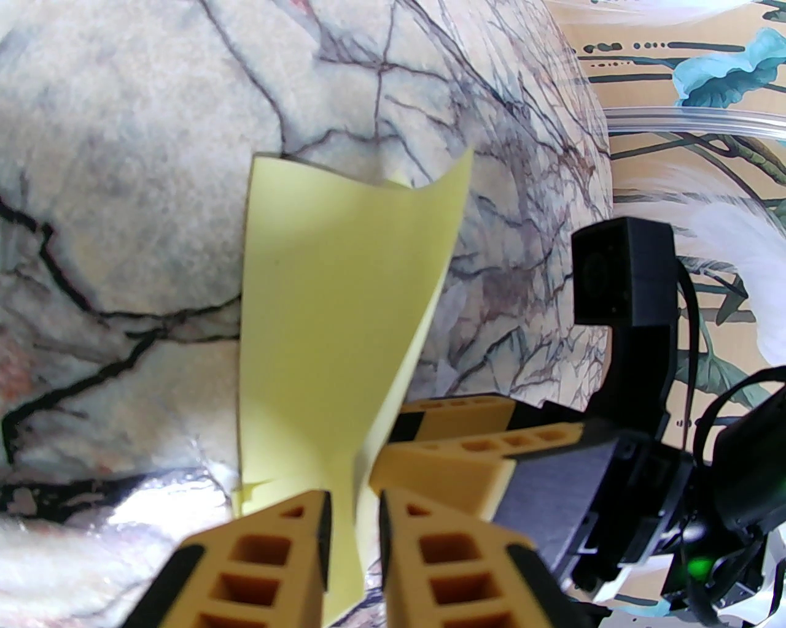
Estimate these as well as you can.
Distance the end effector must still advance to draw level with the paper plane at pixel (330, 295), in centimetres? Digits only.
6.2

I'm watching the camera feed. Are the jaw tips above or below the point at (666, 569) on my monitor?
above

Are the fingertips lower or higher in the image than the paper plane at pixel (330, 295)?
lower

